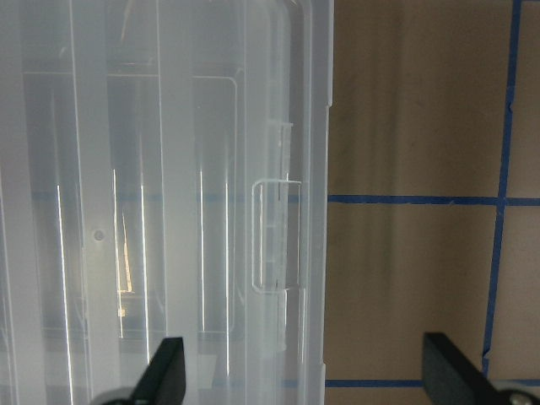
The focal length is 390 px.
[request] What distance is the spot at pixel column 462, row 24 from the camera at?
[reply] ~45.1 cm
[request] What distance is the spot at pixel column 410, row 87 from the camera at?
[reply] ~45.9 cm
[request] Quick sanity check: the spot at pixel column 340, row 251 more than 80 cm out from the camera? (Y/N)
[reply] N
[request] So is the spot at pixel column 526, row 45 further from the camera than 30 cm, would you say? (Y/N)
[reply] Y
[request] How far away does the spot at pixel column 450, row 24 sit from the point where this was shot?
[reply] ~45.1 cm
